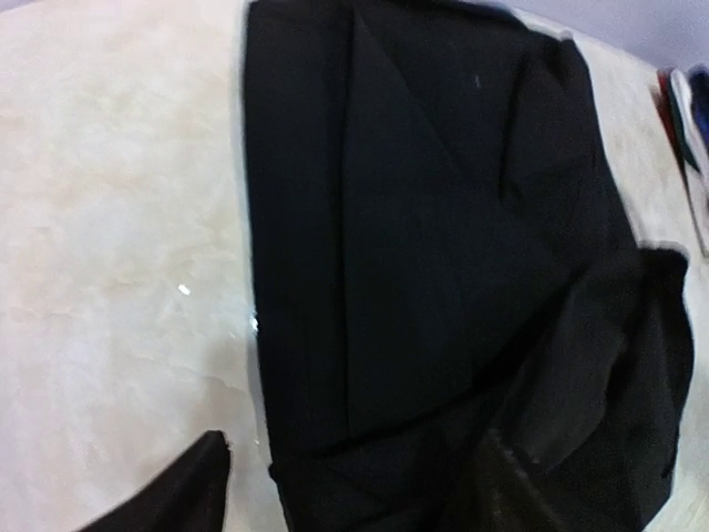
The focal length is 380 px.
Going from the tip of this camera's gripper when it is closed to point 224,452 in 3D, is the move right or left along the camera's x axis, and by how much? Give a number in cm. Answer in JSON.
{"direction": "left", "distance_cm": 3.6}

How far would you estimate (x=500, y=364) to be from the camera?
17.7 centimetres

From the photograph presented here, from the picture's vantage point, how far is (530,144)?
0.214 metres

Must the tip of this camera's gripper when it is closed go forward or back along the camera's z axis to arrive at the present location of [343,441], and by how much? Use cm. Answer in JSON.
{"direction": "forward", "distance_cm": 6.2}

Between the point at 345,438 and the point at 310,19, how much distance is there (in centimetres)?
23.6

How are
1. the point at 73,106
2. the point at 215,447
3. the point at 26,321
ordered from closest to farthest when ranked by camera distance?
1. the point at 215,447
2. the point at 26,321
3. the point at 73,106

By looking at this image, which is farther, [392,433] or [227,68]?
[227,68]

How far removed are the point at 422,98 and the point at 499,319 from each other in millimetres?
132

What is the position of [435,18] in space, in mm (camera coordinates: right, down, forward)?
(61, -176, 231)

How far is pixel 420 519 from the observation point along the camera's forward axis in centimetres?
14.4

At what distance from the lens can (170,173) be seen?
17.1 cm

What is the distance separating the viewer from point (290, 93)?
7.45 inches

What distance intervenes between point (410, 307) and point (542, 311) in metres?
0.079

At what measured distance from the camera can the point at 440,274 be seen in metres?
0.180

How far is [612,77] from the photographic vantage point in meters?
0.302

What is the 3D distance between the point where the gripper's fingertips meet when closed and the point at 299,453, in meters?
0.071

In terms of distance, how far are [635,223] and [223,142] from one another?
310 millimetres

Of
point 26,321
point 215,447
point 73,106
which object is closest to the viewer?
point 215,447

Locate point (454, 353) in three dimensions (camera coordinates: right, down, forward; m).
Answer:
(0.049, 0.044, 0.173)

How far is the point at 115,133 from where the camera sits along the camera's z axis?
0.168 metres

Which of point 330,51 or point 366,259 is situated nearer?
point 366,259

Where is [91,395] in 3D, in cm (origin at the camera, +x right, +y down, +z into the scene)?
(-12.0, 6.2, 13.8)

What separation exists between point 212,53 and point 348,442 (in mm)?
224

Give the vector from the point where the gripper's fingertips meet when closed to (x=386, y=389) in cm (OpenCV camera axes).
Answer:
(1.5, 0.5, 6.9)

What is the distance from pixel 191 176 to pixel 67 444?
0.147 metres

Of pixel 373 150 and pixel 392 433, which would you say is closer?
pixel 392 433

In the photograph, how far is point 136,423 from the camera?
14.1 cm
